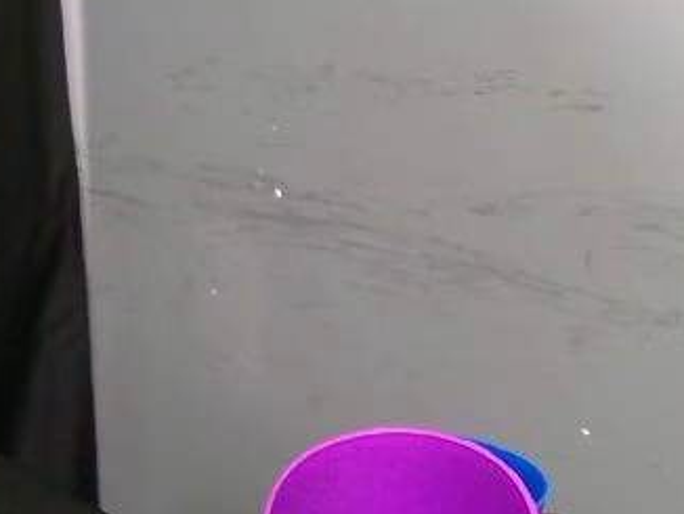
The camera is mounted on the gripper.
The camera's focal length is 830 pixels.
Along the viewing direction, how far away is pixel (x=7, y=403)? 0.957m
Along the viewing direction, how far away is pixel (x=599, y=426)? 0.619m
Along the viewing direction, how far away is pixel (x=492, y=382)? 0.673m
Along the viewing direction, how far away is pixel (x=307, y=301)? 0.791m
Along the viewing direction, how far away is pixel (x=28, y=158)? 0.928m
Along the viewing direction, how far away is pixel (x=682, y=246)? 0.563m
